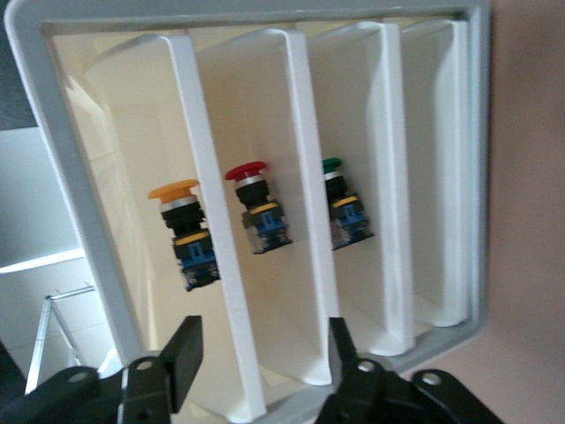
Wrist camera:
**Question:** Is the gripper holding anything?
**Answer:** No, there is nothing between its fingers.

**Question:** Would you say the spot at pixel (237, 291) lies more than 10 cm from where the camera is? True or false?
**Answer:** True.

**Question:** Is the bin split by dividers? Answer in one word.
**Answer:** Yes

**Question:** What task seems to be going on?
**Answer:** Sorting push buttons into compartments

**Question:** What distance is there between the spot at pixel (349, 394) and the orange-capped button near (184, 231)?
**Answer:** 18.3 cm.

